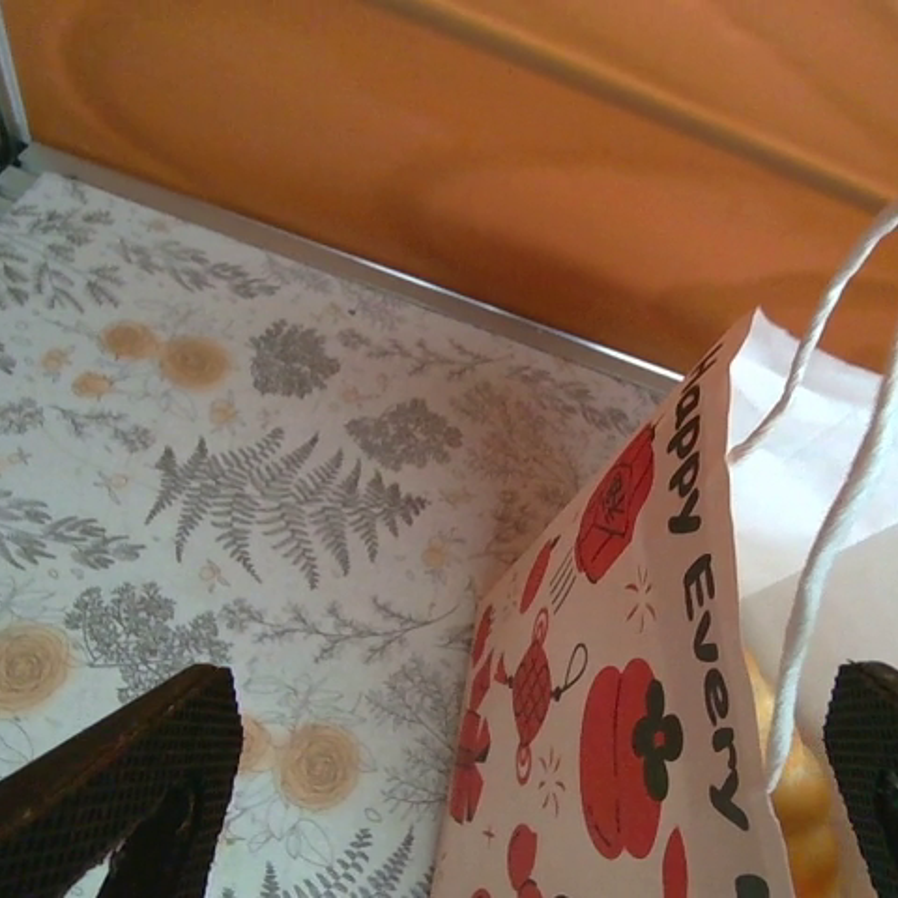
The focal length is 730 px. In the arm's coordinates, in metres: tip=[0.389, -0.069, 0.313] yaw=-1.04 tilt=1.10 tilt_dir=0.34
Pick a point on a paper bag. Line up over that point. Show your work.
Paper bag: pixel (614, 693)
Where the gripper would land: (301, 874)
Offset right in the picture ~ 0.069 m
Offset up in the picture ~ 0.038 m
Picture right, in the arm's axes = (cos(yaw), sin(yaw)) = (cos(-1.04), sin(-1.04)) = (0.506, -0.862)
Picture up, in the arm's axes = (-sin(yaw), cos(yaw)) = (0.862, 0.506)
Move = offset right * picture right + offset up * picture up = 0.069 * (0.506, -0.862) + 0.038 * (0.862, 0.506) = (0.068, -0.040) m
Goal = tip + move = (0.389, -0.069) + (0.068, -0.040) = (0.457, -0.109) m
Distance to move = sqrt(0.068**2 + (-0.040)**2) = 0.079 m
Lined up before moving (within 0.02 m)? 0.079 >= 0.02, so no
